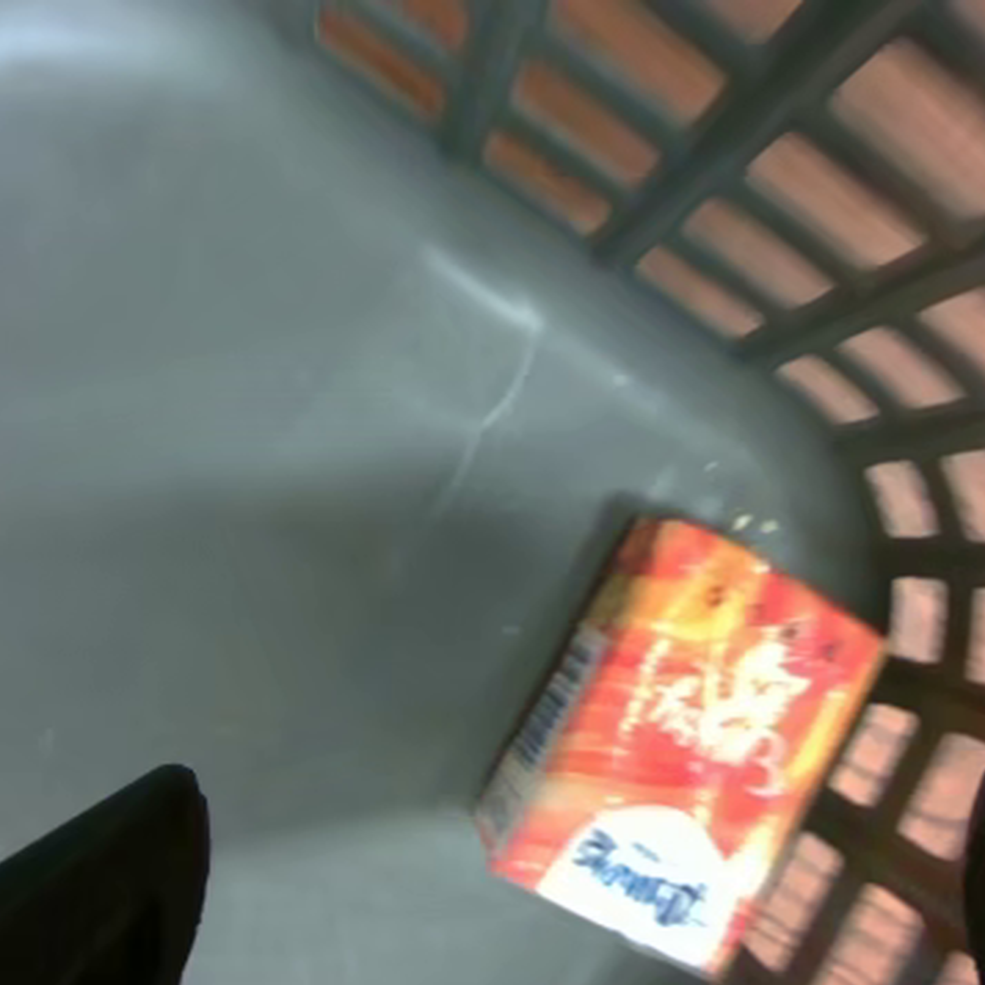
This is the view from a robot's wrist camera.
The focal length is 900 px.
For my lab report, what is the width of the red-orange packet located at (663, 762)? 5.5 cm
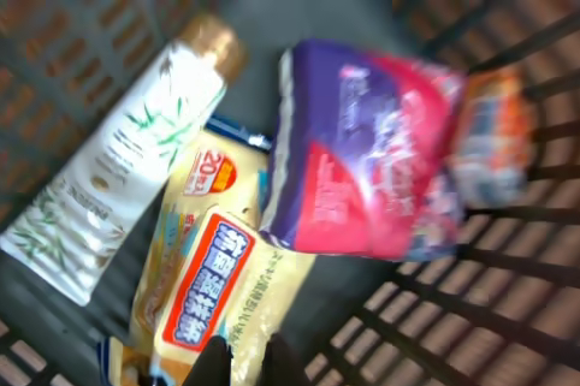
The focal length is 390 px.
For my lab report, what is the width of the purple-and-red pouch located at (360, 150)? 10.8 cm
